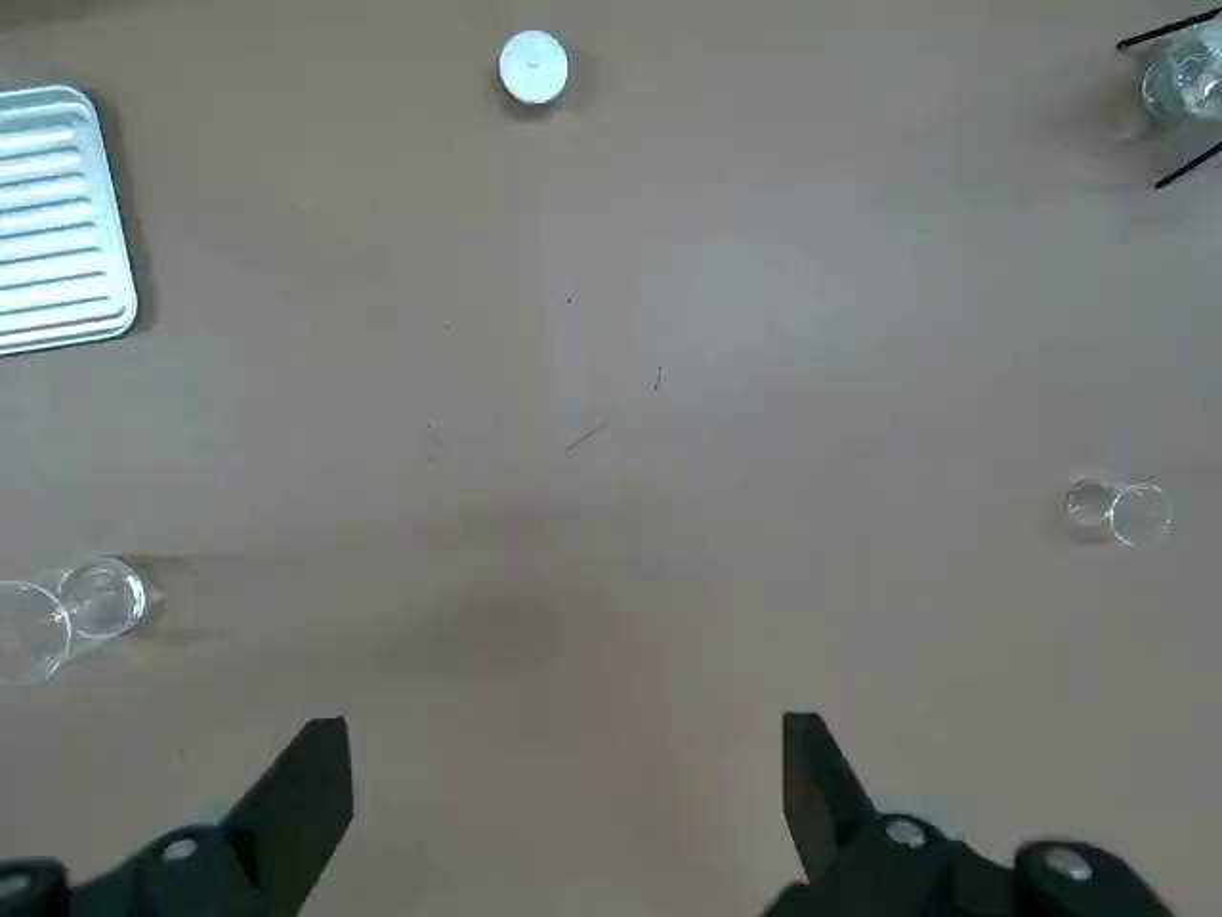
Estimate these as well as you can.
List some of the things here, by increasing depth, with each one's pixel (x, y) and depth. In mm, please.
white round bottle cap: [533, 67]; 556 mm
white ribbed tray: [65, 272]; 599 mm
clear glass cup: [50, 619]; 628 mm
clear glass cup: [1106, 511]; 636 mm

